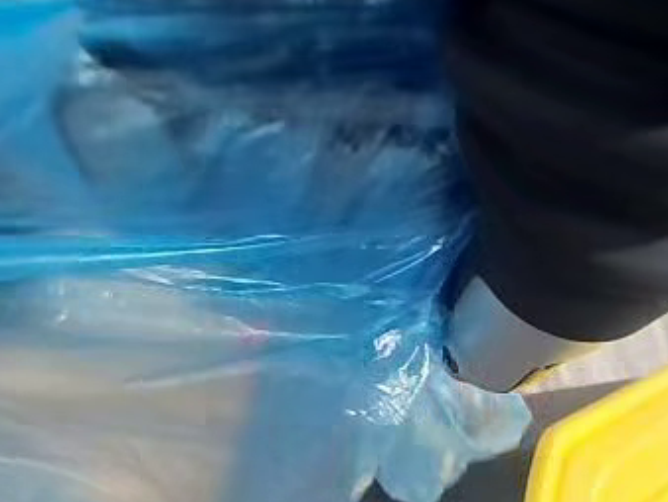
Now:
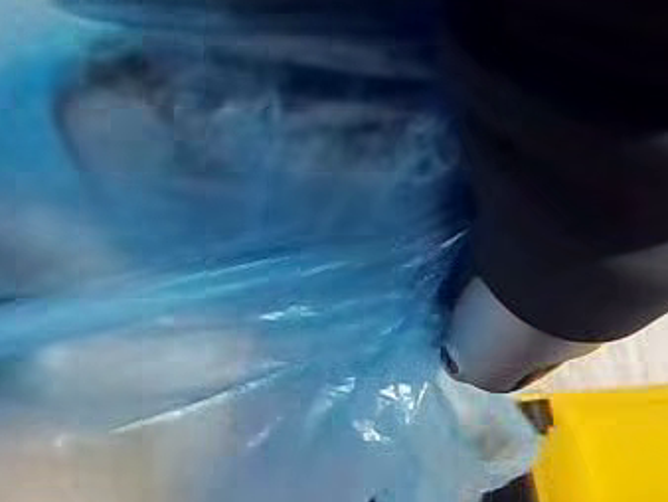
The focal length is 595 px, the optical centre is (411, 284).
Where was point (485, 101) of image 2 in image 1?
on the gripper
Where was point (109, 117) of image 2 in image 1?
moved
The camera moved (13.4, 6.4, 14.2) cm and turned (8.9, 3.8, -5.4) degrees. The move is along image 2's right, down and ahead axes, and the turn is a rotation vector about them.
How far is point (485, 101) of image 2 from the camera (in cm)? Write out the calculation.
In image 1: it moves with the camera, so can't triangulate
Depth by eye ≈ 6.3 cm
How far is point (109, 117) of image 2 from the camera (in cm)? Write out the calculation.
In image 1: it moved, so can't triangulate
Depth by eye ≈ 9.7 cm
